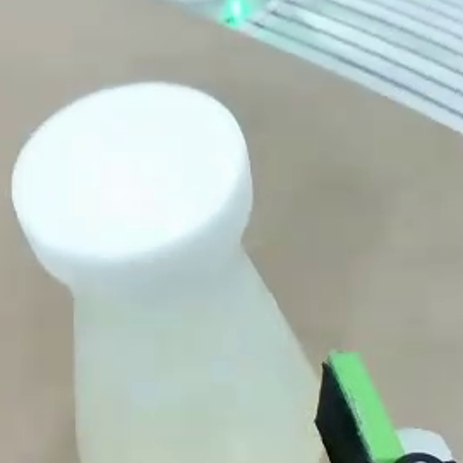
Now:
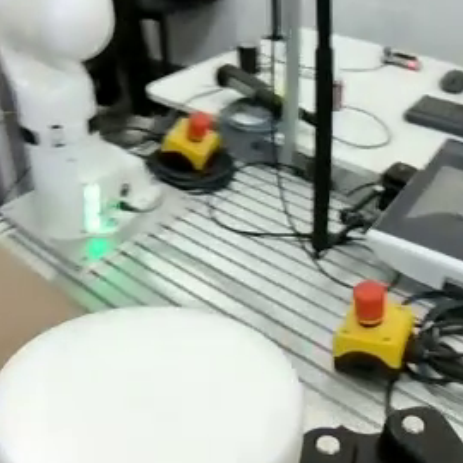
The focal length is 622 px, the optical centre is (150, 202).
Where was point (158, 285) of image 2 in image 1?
[332, 47]
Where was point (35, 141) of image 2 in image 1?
out of view
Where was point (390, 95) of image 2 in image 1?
out of view
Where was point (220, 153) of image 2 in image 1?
out of view
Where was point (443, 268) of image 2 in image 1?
out of view
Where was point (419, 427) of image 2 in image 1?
on the gripper
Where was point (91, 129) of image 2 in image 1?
out of view
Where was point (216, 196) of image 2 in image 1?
out of view
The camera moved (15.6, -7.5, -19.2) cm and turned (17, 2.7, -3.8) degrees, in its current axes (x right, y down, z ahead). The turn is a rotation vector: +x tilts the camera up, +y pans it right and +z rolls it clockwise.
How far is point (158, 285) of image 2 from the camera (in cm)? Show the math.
Same point in image 1: (332, 47)
Lens distortion: too large to triangulate
Depth ≈ 84.6 cm
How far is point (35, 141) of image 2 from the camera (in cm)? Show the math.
Same point in image 1: out of view, so can't triangulate
Depth ≈ 87.1 cm
